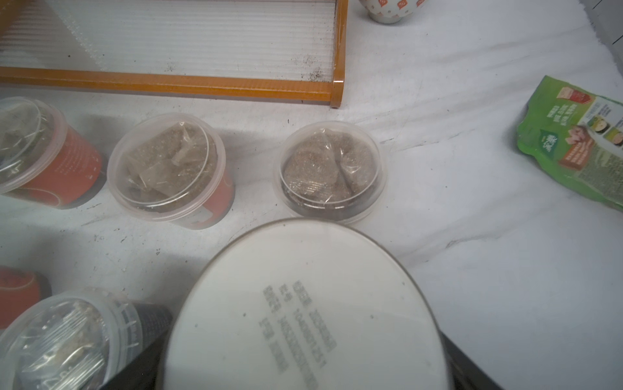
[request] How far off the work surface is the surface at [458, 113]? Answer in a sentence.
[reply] It's 0.0 inches up.
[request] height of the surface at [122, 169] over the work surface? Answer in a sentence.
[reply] Its height is 2.4 inches.
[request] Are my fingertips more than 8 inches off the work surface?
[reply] nope
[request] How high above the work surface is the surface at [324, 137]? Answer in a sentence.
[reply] Its height is 2.2 inches.
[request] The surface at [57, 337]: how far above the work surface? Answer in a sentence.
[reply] Its height is 2.7 inches.
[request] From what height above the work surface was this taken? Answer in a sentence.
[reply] It's 7.5 inches up.
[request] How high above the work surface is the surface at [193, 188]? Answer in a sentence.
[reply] It's 2.3 inches up.
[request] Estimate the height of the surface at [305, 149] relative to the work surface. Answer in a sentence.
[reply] Its height is 2.2 inches.
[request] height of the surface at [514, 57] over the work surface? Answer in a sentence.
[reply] It's 0.0 inches up.
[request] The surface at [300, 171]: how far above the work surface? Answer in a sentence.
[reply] It's 2.1 inches up.
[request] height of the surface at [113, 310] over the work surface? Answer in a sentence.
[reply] Its height is 2.4 inches.
